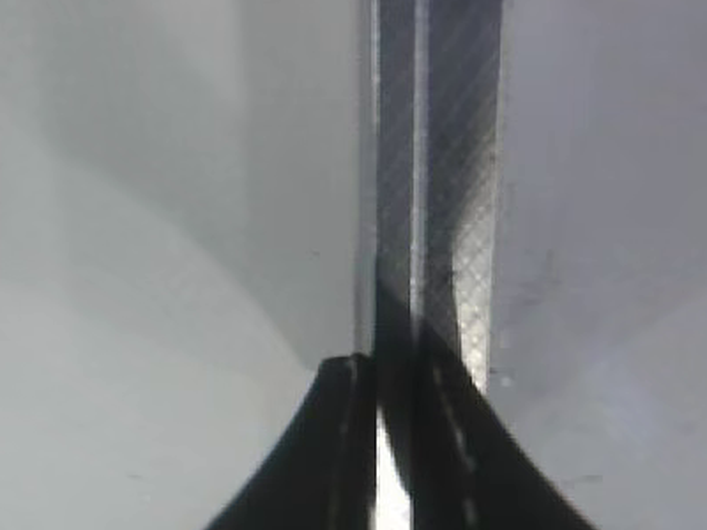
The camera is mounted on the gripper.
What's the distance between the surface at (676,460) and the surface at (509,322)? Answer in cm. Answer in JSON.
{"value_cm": 4}
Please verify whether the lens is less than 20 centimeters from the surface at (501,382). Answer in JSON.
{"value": true}
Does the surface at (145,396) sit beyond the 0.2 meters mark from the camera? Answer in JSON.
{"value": false}
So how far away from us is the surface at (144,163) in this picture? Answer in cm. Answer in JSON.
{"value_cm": 11}
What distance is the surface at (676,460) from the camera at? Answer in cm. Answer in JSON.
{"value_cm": 13}
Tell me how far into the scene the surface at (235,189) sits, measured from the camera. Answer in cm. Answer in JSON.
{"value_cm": 11}
